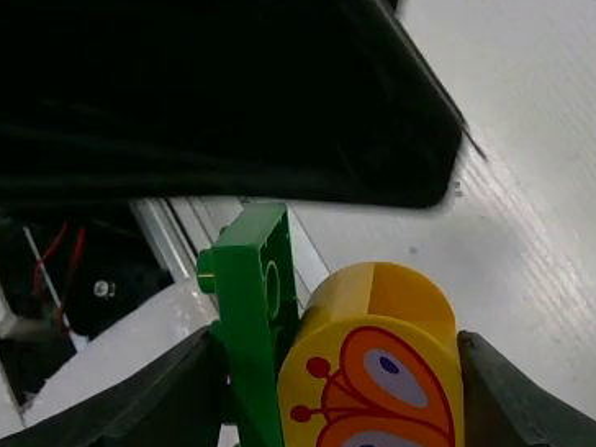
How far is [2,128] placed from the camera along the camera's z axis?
0.075 m

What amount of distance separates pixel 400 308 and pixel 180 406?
4.6cm

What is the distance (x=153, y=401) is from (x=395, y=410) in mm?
49

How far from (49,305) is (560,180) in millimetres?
320

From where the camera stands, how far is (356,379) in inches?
4.92

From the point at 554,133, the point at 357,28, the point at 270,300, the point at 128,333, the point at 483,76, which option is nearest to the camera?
the point at 357,28

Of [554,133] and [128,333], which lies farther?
[128,333]

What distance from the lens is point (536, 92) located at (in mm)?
336

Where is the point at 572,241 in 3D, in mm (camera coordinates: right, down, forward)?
(138, 9, 310)

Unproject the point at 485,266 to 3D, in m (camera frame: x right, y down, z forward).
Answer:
(0.097, 0.022, 0.324)

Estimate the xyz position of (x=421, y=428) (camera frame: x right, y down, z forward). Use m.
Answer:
(0.025, 0.041, 0.125)

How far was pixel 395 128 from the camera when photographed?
0.079 m

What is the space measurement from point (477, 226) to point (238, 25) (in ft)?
0.912

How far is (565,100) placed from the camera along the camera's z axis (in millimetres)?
329

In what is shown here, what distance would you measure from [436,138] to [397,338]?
5.3cm

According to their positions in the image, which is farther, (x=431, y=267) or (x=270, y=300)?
(x=431, y=267)

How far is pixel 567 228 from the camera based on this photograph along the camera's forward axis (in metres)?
0.313

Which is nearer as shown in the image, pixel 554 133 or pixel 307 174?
pixel 307 174

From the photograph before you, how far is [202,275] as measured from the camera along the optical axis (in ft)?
0.426

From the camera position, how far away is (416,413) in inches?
4.89

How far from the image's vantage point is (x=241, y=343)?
128 millimetres

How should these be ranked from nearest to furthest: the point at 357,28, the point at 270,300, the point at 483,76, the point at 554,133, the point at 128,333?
the point at 357,28 → the point at 270,300 → the point at 554,133 → the point at 483,76 → the point at 128,333
